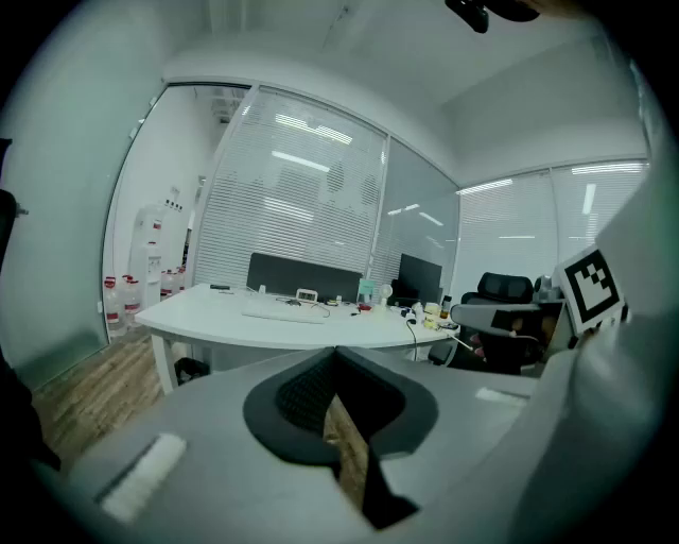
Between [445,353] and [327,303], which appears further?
[327,303]

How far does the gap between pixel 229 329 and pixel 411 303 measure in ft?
4.53

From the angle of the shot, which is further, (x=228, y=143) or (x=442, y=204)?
(x=442, y=204)

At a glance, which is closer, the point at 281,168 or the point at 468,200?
the point at 281,168

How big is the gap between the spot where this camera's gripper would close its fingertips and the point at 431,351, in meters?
0.68

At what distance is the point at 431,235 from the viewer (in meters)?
1.56

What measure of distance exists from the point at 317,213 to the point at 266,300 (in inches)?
27.36

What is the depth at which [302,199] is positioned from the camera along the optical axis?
3.536 ft

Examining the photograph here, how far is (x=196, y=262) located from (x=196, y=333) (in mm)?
712

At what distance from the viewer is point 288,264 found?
101.5cm

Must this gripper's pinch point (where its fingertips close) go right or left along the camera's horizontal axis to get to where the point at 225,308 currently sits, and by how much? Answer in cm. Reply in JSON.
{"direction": "left", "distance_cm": 50.0}

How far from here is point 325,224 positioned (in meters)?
1.15

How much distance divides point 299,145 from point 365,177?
598 mm

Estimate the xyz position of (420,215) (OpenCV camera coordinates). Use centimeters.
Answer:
(84.3, -56.8, 148.5)

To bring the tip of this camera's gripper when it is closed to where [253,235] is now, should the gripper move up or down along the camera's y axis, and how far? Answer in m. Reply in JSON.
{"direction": "up", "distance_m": 0.286}

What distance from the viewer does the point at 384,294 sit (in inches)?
42.04

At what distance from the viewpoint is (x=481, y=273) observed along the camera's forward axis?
4.865 ft

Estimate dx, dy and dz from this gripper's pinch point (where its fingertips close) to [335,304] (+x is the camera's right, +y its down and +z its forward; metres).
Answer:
(-0.024, 0.177, 0.967)

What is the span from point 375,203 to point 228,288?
1277 mm

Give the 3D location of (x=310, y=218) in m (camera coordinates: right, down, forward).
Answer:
(-0.199, -0.375, 1.107)

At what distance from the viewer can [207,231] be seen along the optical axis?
85.5cm

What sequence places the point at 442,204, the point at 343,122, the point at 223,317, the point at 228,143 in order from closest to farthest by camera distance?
the point at 223,317
the point at 228,143
the point at 343,122
the point at 442,204

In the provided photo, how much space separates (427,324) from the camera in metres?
0.88

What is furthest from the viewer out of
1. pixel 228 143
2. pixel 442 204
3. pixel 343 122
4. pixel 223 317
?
pixel 442 204

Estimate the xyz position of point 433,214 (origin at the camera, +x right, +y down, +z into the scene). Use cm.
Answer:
(104.8, -62.3, 155.9)

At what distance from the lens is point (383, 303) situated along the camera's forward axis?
3.514 feet

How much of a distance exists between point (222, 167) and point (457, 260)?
8.357 ft
